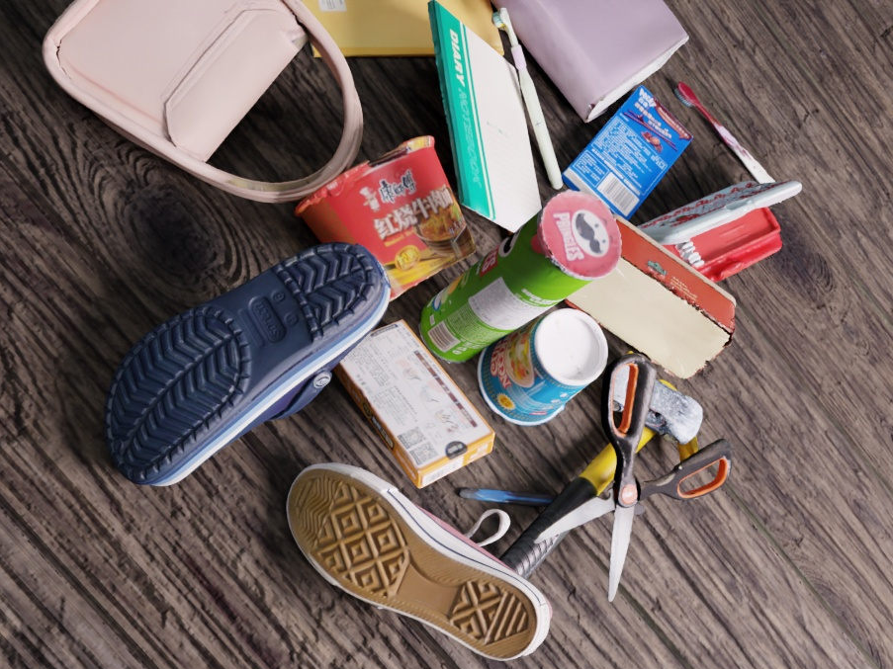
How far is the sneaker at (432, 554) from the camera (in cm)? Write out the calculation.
Opposite edges: (290, 485), (534, 651)
Physical size across the view ≈ 24.1 cm
Size in the image = sqrt((534 - 290)^2 + (651 - 485)^2) = 295 px
Focal length ≈ 910 px
Depth = focal length * physical size / size in the image = 910 * 24.1 / 295 = 74.3 cm
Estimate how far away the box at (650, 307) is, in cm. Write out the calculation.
Opposite edges: (616, 217), (689, 378)
Physical size across the view ≈ 17.5 cm
Size in the image = sqrt((689 - 616)^2 + (378 - 217)^2) = 177 px
Depth = focal length * physical size / size in the image = 910 * 17.5 / 177 = 90.0 cm
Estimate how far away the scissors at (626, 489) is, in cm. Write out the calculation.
Opposite edges: (730, 455), (607, 586)
Physical size across the view ≈ 16.1 cm
Size in the image = sqrt((730 - 607)^2 + (586 - 455)^2) = 180 px
Depth = focal length * physical size / size in the image = 910 * 16.1 / 180 = 81.4 cm
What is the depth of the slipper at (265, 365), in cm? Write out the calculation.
Opposite edges: (106, 439), (386, 275)
Physical size across the view ≈ 26.1 cm
Size in the image = sqrt((386 - 106)^2 + (439 - 275)^2) = 324 px
Depth = focal length * physical size / size in the image = 910 * 26.1 / 324 = 73.3 cm
